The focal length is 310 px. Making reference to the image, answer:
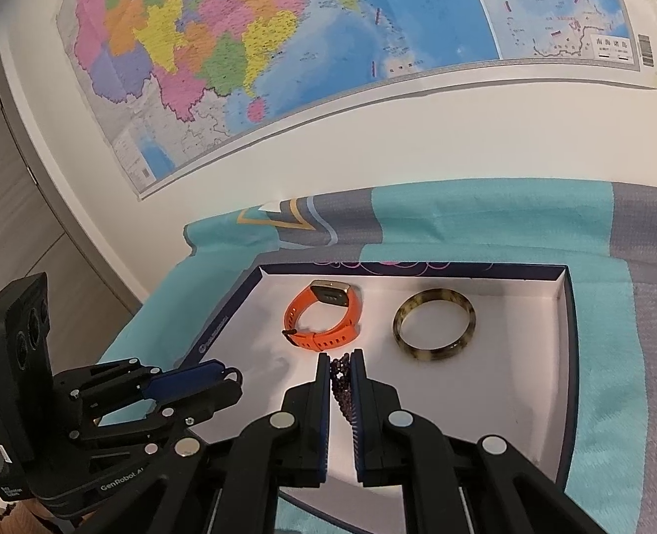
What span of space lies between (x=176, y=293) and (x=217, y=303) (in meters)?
0.137

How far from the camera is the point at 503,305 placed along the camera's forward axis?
19.5 centimetres

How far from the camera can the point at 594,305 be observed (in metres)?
0.154

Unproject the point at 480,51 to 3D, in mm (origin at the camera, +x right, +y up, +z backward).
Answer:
(124, 183, -182)

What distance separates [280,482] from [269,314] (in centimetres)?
24.1

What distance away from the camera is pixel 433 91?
231 millimetres

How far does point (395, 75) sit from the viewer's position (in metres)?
0.236

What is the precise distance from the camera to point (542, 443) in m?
0.115

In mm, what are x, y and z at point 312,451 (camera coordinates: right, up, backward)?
(-4, -45, -64)

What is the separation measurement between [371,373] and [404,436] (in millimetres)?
143

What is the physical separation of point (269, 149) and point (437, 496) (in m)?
0.395

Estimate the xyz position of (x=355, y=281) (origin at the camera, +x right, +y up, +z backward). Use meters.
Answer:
(0.024, -0.013, -0.270)

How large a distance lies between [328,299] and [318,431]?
0.202 meters

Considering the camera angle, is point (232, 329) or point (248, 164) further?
point (248, 164)

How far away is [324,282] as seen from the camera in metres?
0.268

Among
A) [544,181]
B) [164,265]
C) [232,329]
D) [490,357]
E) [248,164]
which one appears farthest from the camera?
[164,265]

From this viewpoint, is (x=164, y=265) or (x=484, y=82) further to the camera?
(x=164, y=265)

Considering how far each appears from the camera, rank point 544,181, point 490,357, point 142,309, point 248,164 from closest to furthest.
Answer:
point 490,357 < point 544,181 < point 248,164 < point 142,309

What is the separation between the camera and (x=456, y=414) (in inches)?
6.06

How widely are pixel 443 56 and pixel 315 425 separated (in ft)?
0.914

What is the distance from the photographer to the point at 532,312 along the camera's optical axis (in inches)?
7.07

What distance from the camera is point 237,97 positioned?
0.331 m
